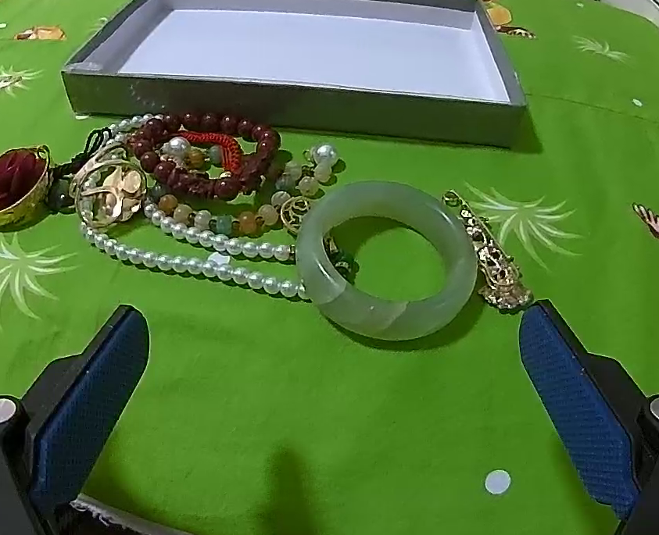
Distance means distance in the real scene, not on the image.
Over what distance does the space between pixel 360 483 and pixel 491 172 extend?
0.186 metres

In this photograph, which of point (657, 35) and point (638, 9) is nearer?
point (657, 35)

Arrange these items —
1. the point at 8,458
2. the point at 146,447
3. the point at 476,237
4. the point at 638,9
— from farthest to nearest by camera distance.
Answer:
the point at 638,9
the point at 476,237
the point at 146,447
the point at 8,458

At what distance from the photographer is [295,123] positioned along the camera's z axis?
0.900ft

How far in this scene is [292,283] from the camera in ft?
0.684

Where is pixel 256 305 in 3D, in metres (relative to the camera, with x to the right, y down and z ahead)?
(-0.031, 0.017, 0.207)

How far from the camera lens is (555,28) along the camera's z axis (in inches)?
16.02

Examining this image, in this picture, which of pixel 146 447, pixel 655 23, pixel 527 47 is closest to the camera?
pixel 146 447

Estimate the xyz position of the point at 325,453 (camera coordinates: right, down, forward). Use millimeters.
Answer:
(-2, 69, 170)

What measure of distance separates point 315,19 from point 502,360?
318mm

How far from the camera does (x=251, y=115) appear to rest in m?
0.272

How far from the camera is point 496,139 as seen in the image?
0.273 metres

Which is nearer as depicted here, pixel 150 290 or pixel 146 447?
pixel 146 447

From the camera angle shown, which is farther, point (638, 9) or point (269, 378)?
point (638, 9)

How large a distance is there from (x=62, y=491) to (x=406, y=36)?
386 millimetres

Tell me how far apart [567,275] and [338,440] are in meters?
0.137

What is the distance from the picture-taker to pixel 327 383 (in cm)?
18.7

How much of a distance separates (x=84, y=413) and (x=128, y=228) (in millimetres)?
161

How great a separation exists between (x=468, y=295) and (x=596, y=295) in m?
0.076

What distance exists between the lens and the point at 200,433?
0.172 m

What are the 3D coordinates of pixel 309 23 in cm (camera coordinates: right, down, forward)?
(-1.7, -20.2, 36.5)

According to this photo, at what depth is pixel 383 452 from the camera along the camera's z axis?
0.559ft

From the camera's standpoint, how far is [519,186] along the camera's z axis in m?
0.257
